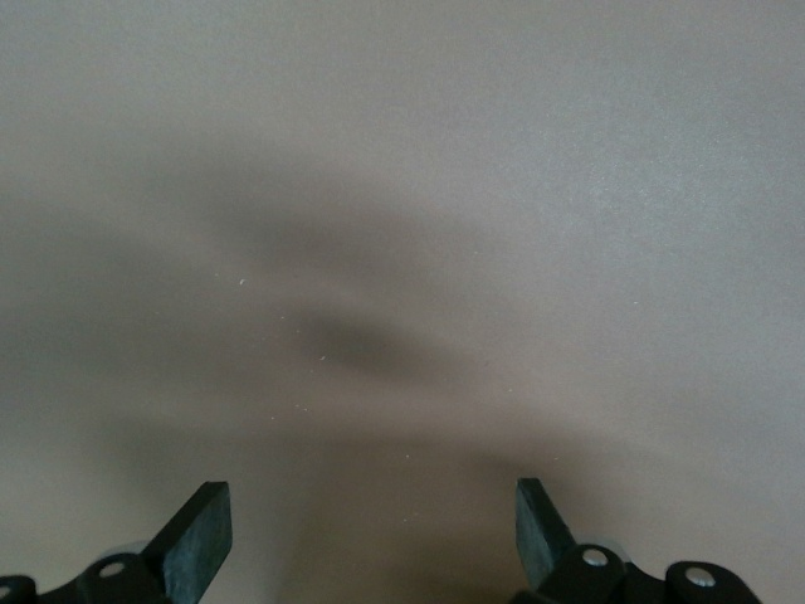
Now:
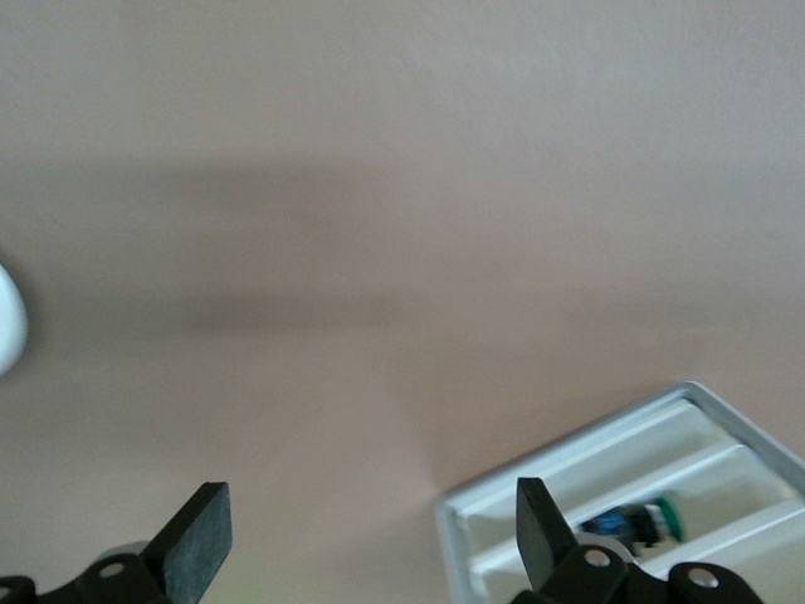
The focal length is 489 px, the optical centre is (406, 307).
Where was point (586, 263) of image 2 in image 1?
[590, 416]
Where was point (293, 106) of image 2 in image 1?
[270, 37]
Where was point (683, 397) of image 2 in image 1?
out of view
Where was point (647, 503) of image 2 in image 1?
out of view
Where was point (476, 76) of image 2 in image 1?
[528, 92]
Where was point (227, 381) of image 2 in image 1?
[55, 365]
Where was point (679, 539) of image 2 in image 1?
out of view
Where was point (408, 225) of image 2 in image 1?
[362, 259]
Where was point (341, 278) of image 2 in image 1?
[248, 293]
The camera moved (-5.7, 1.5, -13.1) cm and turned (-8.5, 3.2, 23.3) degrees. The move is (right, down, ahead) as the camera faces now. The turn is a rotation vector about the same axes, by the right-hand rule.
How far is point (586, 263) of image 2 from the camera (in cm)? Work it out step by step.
In image 1: (590, 416)
Lens distortion: small
Without the rotation = (590, 416) rotated by (8.5, -3.2, -23.3) degrees = (571, 269)
Shift in x = 571 - 586 = -15 px
Pixels from centre = 571 - 406 = 165 px
Depth = (focal length * move right - pixels from centre * move ahead) / shift = (489 * (-5.7) - 165 * (-13.1)) / (-15) = (-2787.3 - (-2161.5)) / (-15) = -625.8 / (-15) = 41.7 cm
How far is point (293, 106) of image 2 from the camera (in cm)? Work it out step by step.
In image 1: (270, 37)
Lens distortion: small
Without the rotation = (270, 37) rotated by (8.5, -3.2, -23.3) degrees = (103, 21)
Shift in x = 103 - 293 = -190 px
Pixels from centre = 103 - 406 = -303 px
Depth = (focal length * move right - pixels from centre * move ahead) / shift = (489 * (-5.7) - (-303) * (-13.1)) / (-190) = (-2787.3 - 3969.3) / (-190) = -6756.6 / (-190) = 35.6 cm
